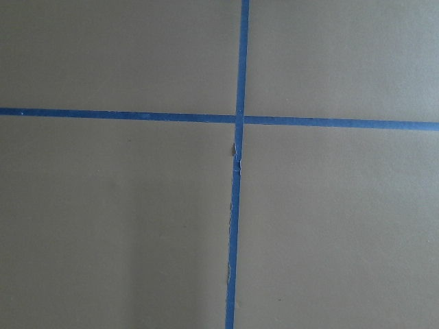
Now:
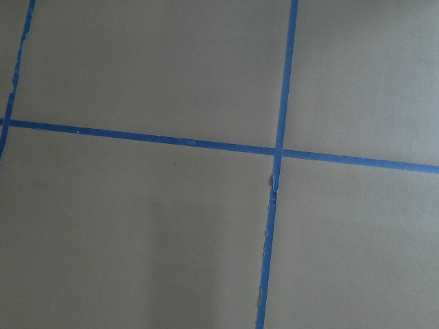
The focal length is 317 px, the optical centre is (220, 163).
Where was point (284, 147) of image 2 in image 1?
[245, 114]
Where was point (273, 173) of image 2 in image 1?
[235, 142]
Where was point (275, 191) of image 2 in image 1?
[238, 161]
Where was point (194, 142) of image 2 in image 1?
[148, 115]
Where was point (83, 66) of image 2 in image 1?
[21, 40]
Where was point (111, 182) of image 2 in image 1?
[62, 165]
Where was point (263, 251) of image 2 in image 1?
[230, 225]
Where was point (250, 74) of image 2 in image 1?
[203, 36]
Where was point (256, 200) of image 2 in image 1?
[218, 172]
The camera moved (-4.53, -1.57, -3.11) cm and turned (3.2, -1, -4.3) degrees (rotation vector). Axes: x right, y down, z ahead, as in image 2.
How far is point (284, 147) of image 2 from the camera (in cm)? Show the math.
Same point in image 1: (245, 114)
Lens distortion: small
Without the rotation = (245, 114) rotated by (-3.2, 1, 4.3) degrees = (253, 134)
Parallax in x = 253 − 284 = -31 px
Pixels from centre = 253 − 220 = 33 px
Depth = (focal length × move right − pixels from centre × move ahead) / parallax = (317 × (-4.53) − 33 × (-3.11)) / (-31) = (-1436.01 − (-102.63)) / (-31) = -1333.38 / (-31) = 43.0 cm
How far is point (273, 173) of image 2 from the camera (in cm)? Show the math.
Same point in image 1: (235, 142)
Lens distortion: small
Without the rotation = (235, 142) rotated by (-3.2, 1, 4.3) degrees = (241, 161)
Parallax in x = 241 − 273 = -32 px
Pixels from centre = 241 − 220 = 21 px
Depth = (focal length × move right − pixels from centre × move ahead) / parallax = (317 × (-4.53) − 21 × (-3.11)) / (-32) = (-1436.01 − (-65.31)) / (-32) = -1370.7 / (-32) = 42.8 cm
